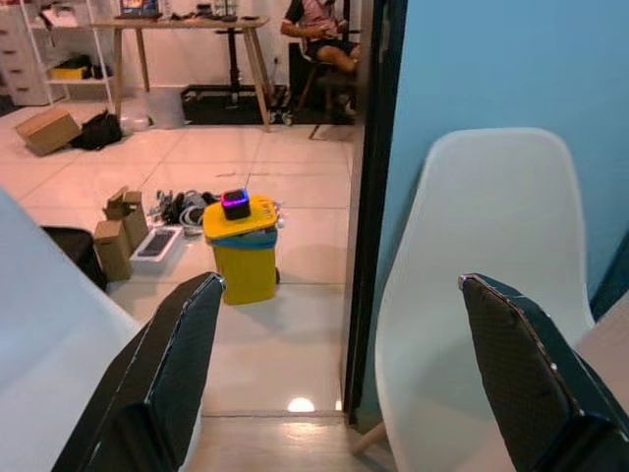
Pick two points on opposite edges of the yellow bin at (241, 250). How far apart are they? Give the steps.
True size ~ 17.6 cm
Edge pixels: (214, 257), (274, 244)
Size in pixels = sqrt((274 - 214)**2 + (257 - 244)**2) = 61 px
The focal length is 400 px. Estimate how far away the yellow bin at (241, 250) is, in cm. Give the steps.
Distance from the camera = focal length * true size / size in pixels = 400 * 17.6 / 61 = 115.4 cm
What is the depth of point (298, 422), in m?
0.941
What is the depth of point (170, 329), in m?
0.080
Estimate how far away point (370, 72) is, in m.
0.561
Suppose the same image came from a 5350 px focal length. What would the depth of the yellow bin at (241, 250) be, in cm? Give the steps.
Distance from the camera = focal length * true size / size in pixels = 5350 * 17.6 / 61 = 1543.6 cm
